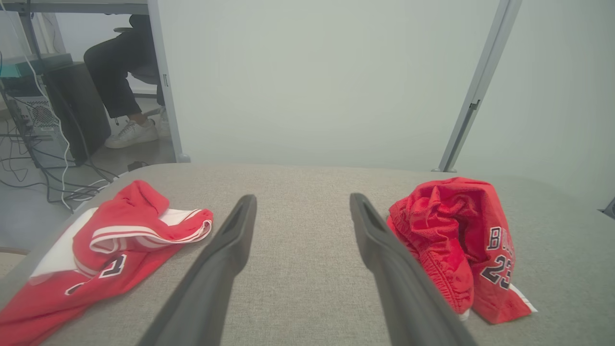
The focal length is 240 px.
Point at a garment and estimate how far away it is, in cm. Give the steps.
Pixel: (447, 222)
Edge pixels: (433, 181), (475, 311)
Apparent size = √((475 − 433)² + (311 − 181)²) = 137 px
Real size ≈ 15.4 cm
Distance = focal length × real size / apparent size = 240 × 15.4 / 137 = 27.0 cm
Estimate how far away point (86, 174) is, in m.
1.13
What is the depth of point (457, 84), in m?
0.76
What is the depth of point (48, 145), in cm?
108.0
